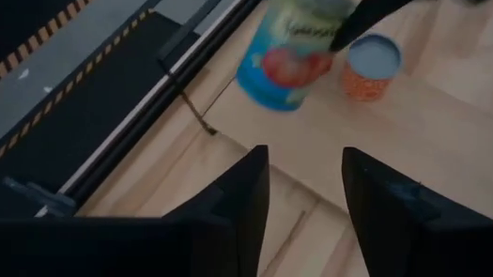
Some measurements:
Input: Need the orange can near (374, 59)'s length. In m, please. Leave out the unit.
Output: 0.080
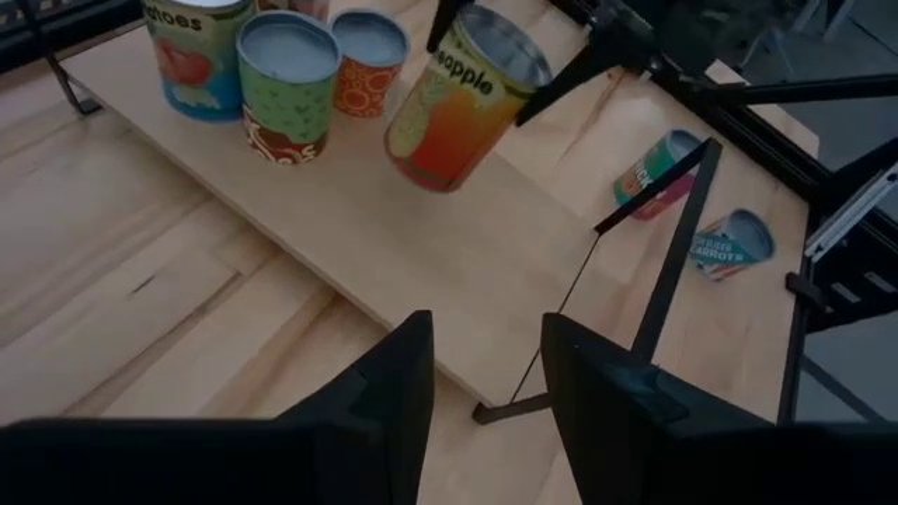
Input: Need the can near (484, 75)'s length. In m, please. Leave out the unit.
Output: 0.112
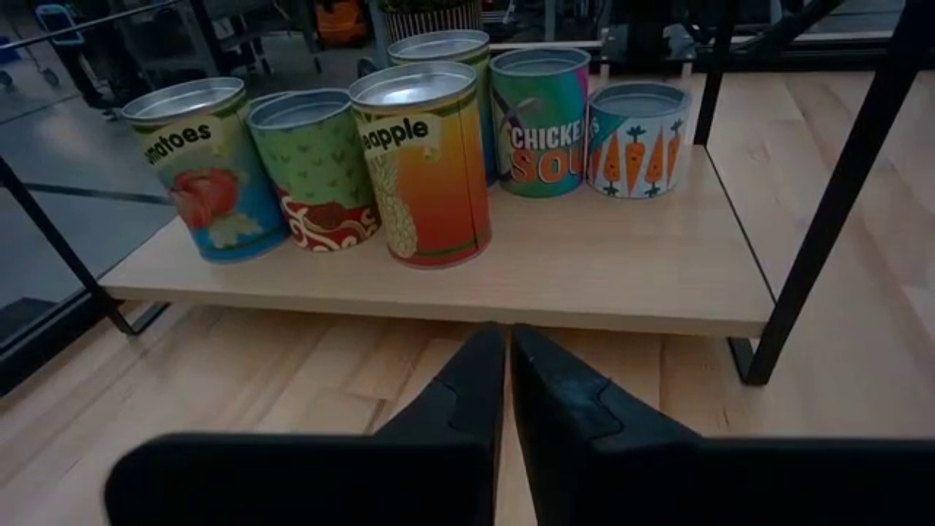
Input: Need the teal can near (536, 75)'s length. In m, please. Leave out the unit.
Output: 0.094
